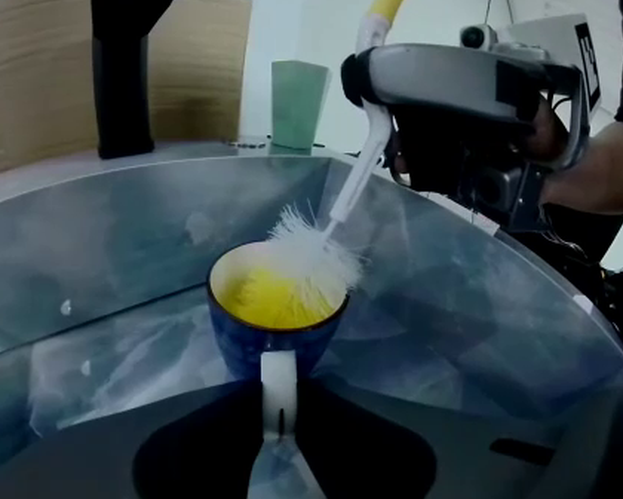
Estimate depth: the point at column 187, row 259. I'd say 19.8 centimetres.
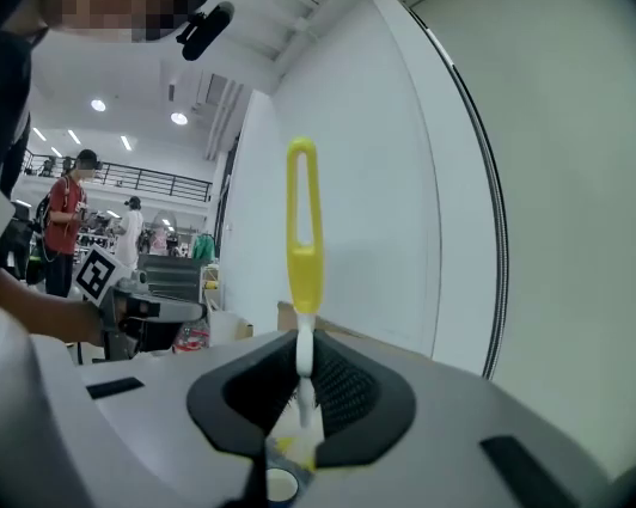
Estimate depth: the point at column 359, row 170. I'd say 47.7 centimetres.
